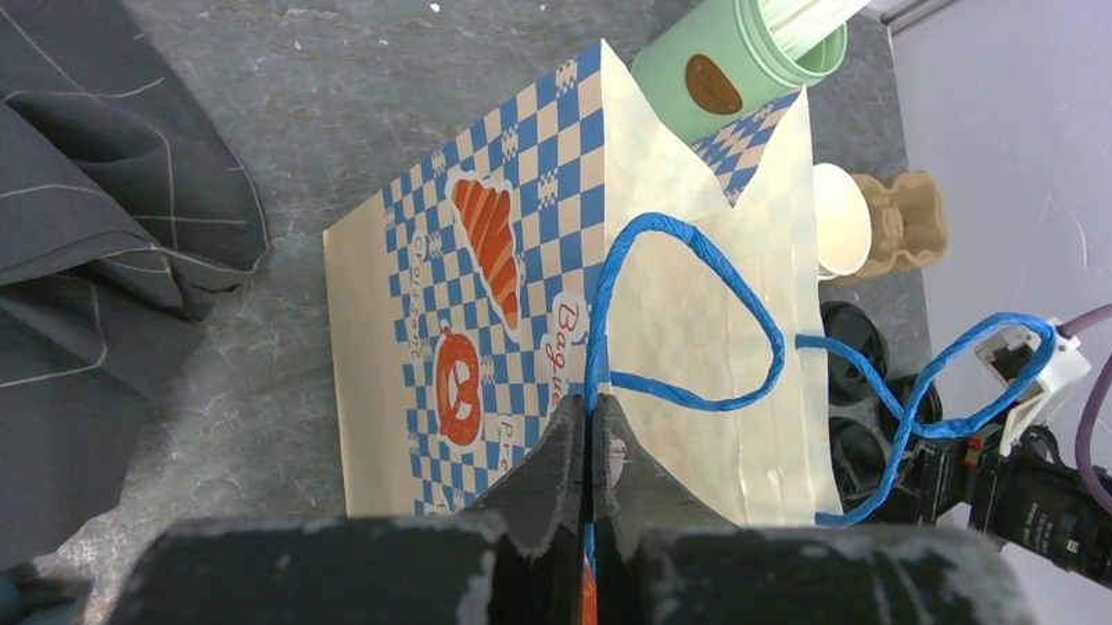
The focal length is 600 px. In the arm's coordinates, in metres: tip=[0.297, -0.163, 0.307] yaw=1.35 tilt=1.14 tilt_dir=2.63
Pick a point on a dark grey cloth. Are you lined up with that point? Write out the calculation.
Dark grey cloth: pixel (132, 222)
Where the gripper would land if lowered vertically: (447, 420)
Offset right in the image ~ -0.120 m
Offset up in the image ~ 0.088 m
Image right, in the arm's axes = (cos(yaw), sin(yaw)) = (cos(1.35), sin(1.35)) = (0.219, 0.976)
Image up, in the arm's axes = (-sin(yaw), cos(yaw)) = (-0.976, 0.219)
Move = offset right * image right + offset up * image up = -0.120 * (0.219, 0.976) + 0.088 * (-0.976, 0.219) = (-0.112, -0.098) m
Goal = tip + move = (0.297, -0.163) + (-0.112, -0.098) = (0.185, -0.261) m
Length of the move = sqrt((-0.112)**2 + (-0.098)**2) = 0.149 m
Lined up (within 0.02 m)? 0.149 >= 0.02, so no
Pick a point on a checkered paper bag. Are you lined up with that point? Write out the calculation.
Checkered paper bag: pixel (467, 252)
Where the gripper would land if lowered vertically: (447, 420)
Offset right in the image ~ -0.006 m (as if seen from straight overhead; perspective puts the point's pixel right of the landing spot)
Offset up in the image ~ 0.061 m
Image right, in the arm's axes = (cos(yaw), sin(yaw)) = (cos(1.35), sin(1.35)) = (0.219, 0.976)
Image up, in the arm's axes = (-sin(yaw), cos(yaw)) = (-0.976, 0.219)
Move = offset right * image right + offset up * image up = -0.006 * (0.219, 0.976) + 0.061 * (-0.976, 0.219) = (-0.061, 0.008) m
Goal = tip + move = (0.297, -0.163) + (-0.061, 0.008) = (0.236, -0.155) m
Length of the move = sqrt((-0.061)**2 + 0.008**2) = 0.062 m
Lined up (within 0.02 m)? 0.062 >= 0.02, so no
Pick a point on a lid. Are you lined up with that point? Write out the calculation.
Lid: pixel (863, 331)
Where the gripper would land if lowered vertically: (447, 420)
Offset right in the image ~ 0.376 m
Offset up in the image ~ 0.080 m
Image right, in the arm's axes = (cos(yaw), sin(yaw)) = (cos(1.35), sin(1.35)) = (0.219, 0.976)
Image up, in the arm's axes = (-sin(yaw), cos(yaw)) = (-0.976, 0.219)
Move = offset right * image right + offset up * image up = 0.376 * (0.219, 0.976) + 0.080 * (-0.976, 0.219) = (0.004, 0.384) m
Goal = tip + move = (0.297, -0.163) + (0.004, 0.384) = (0.301, 0.221) m
Length of the move = sqrt(0.004**2 + 0.384**2) = 0.384 m
Lined up (within 0.02 m)? 0.384 >= 0.02, so no
